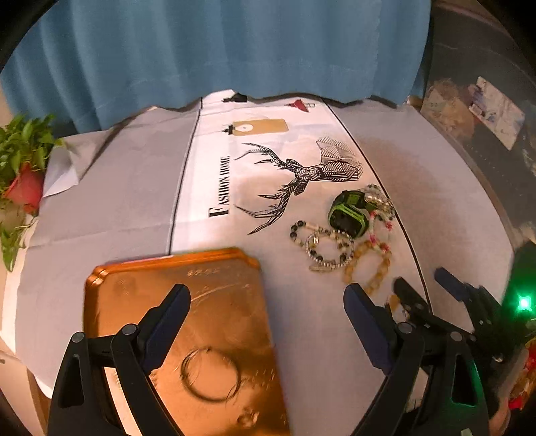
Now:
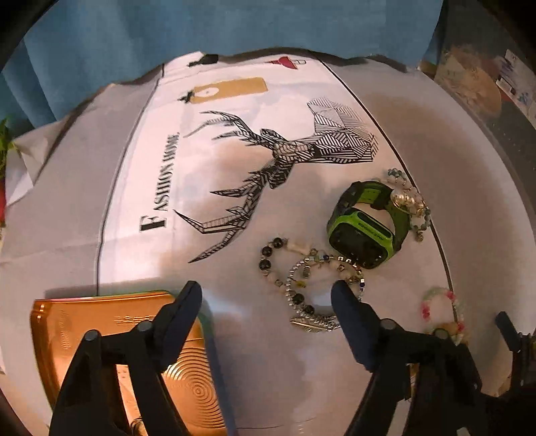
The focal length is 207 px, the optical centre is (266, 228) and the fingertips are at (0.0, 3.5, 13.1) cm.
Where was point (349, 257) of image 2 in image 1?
[341, 231]
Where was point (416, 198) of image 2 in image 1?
[383, 199]
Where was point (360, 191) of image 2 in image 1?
[347, 195]
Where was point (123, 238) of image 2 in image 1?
[194, 221]
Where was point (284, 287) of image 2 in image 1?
[305, 247]
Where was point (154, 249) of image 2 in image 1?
[221, 227]
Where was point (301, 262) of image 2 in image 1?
[313, 234]
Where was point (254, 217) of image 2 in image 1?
[285, 210]
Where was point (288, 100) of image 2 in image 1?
[303, 139]
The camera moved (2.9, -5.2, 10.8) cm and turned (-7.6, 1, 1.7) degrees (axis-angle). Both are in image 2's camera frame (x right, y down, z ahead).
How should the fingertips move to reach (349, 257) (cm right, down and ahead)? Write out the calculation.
Match in image 1: (341, 231)
Lens distortion: small
With the camera's turn undone = (341, 231) rotated by (7.6, -1, -1.7) degrees = (337, 201)
Parallax in y = 201 − 257 = -56 px
Pixels from centre = 201 − 228 = -27 px
Depth = (focal length × move down − pixels from centre × move ahead) ÷ parallax = (207 × (-5.2) − (-27) × 10.8) ÷ (-56) = (-1076.4 − (-291.6)) ÷ (-56) = -784.8 ÷ (-56) = 14.0 cm
Right of the camera ≈ 6.0 cm
Down from the camera ≈ 2.2 cm
Offset = (right, down, depth) − fingertips = (6.0, 2.2, 14.0) − (0.0, 3.5, 13.1) = (6.0, -1.3, 0.9) cm
Would the fingertips close on that exact spot? no
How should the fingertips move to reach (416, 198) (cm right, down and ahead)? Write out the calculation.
Match in image 1: (383, 199)
Lens distortion: too large to triangulate
Depth by eye ≈ 13.8 cm
Right of the camera ≈ 12.5 cm
Down from the camera ≈ -2.5 cm
Offset = (right, down, depth) − fingertips = (12.5, -2.5, 13.8) − (0.0, 3.5, 13.1) = (12.5, -6.0, 0.7) cm
Would the fingertips close on that exact spot? no
